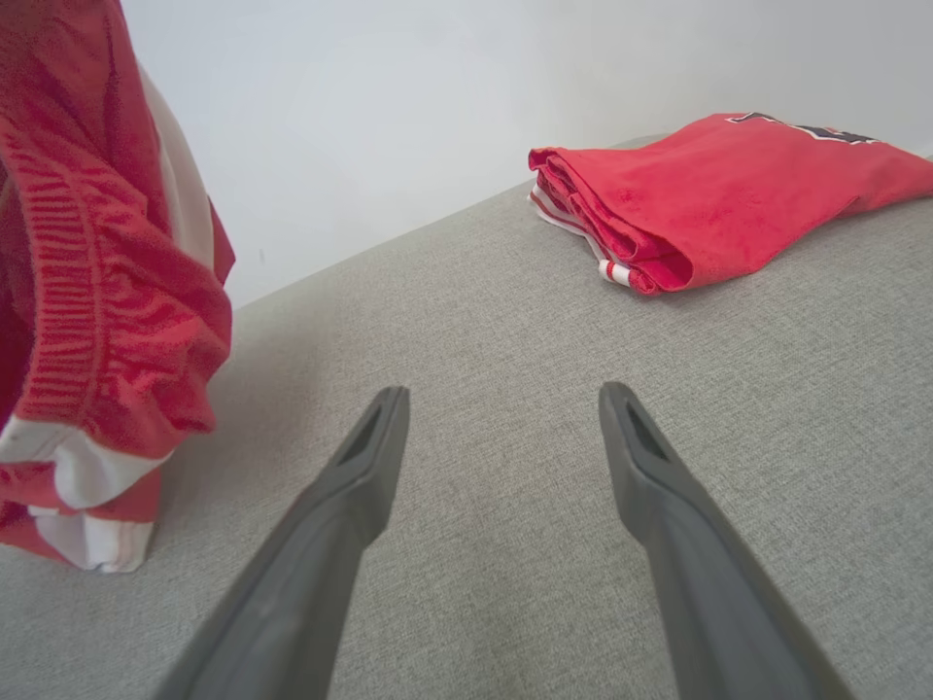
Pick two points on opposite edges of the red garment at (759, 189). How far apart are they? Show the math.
Real size ≈ 20.8 cm
Opposite edges: (568, 227), (922, 158)
Apparent size = sqrt((922 - 568)^2 + (227 - 158)^2) = 361 px
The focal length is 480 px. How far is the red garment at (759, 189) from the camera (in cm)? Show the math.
Distance from the camera = focal length * real size / apparent size = 480 * 20.8 / 361 = 27.7 cm
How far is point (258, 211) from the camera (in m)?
0.563
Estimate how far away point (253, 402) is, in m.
0.273
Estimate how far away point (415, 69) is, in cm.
53.7
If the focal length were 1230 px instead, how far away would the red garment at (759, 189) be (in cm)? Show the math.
Distance from the camera = focal length * real size / apparent size = 1230 * 20.8 / 361 = 70.9 cm
